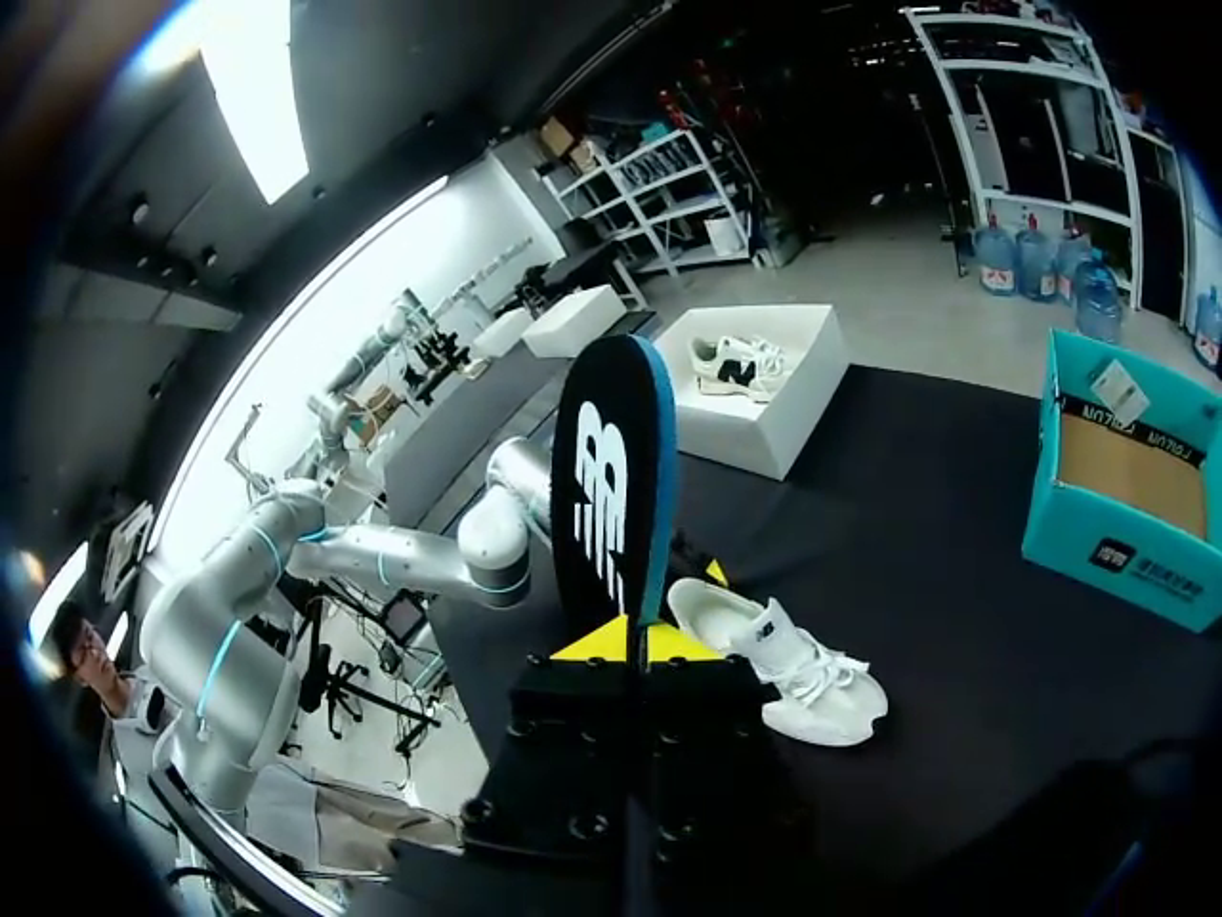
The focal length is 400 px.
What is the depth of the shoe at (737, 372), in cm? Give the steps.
True size ≈ 11.0 cm
Edge pixels: (736, 393), (740, 339)
Size in the image = sqrt((740 - 736)^2 + (393 - 339)^2) = 54 px
Depth = focal length * true size / size in the image = 400 * 11.0 / 54 = 81.5 cm
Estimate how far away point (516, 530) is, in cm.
51.7
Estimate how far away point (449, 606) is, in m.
0.864
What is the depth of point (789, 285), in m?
2.641
